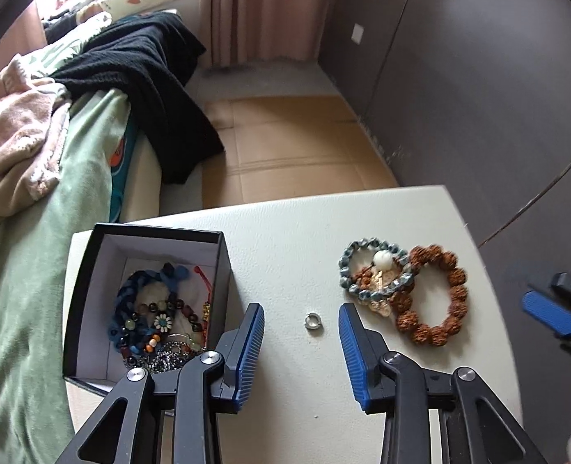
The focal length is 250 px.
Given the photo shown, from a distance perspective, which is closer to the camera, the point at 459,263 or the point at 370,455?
the point at 370,455

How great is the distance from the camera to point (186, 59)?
756 mm

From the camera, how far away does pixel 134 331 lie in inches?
5.92

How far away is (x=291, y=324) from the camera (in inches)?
7.21

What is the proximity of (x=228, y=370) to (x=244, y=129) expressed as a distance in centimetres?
99.5

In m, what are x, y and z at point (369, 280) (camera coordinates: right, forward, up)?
(0.068, 0.194, -0.039)

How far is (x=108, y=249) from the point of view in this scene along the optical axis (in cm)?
16.2

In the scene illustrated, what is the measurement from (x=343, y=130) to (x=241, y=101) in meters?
0.485

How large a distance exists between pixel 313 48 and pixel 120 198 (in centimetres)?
137.2

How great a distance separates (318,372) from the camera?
0.544 feet

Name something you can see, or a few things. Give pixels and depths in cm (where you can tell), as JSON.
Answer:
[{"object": "brown bead bracelet", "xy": [433, 292]}, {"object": "black box", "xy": [223, 263]}, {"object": "grey-blue bracelet", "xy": [373, 271]}, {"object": "small silver ring", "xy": [312, 322]}, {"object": "pale counter", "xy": [297, 410], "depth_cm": 15.0}]

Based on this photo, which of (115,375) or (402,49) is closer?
(115,375)

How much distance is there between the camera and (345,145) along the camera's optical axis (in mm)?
942

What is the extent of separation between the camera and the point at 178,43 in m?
0.668

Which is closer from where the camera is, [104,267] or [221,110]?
[104,267]

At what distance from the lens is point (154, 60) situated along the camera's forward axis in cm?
45.8

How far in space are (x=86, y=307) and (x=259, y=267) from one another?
142 mm

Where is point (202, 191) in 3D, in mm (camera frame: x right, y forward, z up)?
(-267, 780, 133)
